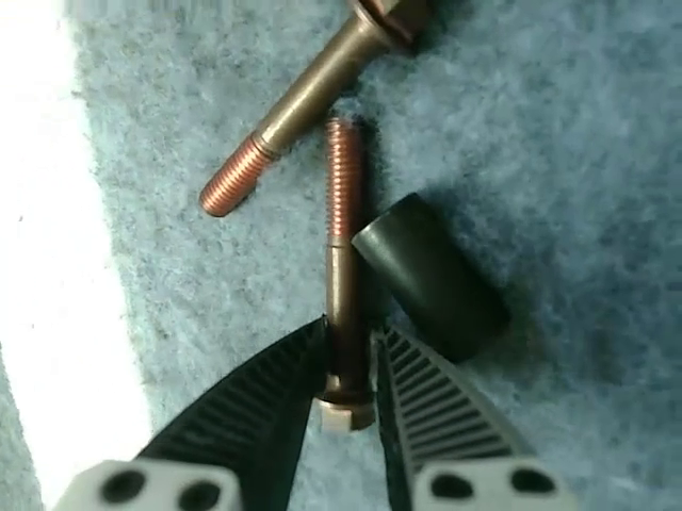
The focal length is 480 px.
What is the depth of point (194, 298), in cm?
14.9
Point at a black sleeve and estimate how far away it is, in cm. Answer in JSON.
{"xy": [432, 277], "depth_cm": 10.1}
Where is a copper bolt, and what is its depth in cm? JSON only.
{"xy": [345, 224], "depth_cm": 11.4}
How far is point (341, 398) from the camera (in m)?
0.120
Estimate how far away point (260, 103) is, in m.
0.123
